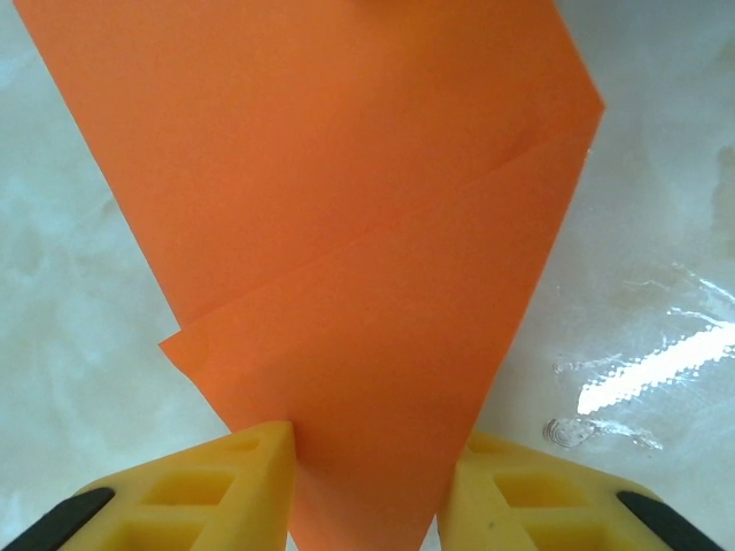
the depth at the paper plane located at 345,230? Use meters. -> 0.095
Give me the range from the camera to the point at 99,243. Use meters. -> 0.110
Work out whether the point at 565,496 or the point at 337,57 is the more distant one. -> point at 337,57
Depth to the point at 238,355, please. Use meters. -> 0.101
